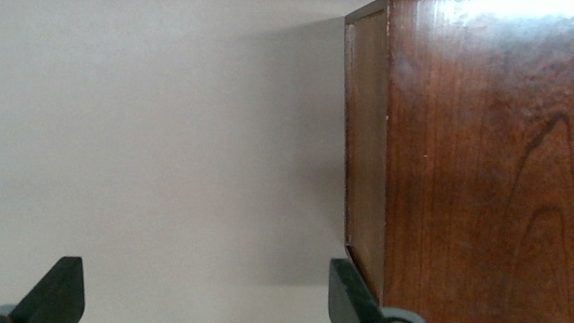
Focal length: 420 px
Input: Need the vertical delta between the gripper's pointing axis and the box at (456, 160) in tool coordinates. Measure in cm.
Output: 0.6 cm up relative to the gripper axis.
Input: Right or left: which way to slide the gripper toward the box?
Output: Confirmed: right.
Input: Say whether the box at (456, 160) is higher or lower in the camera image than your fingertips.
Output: In the camera image, the box at (456, 160) appears higher than the fingertips.
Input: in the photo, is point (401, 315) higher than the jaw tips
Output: No.
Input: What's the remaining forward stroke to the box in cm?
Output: About 23.2 cm, forward only.
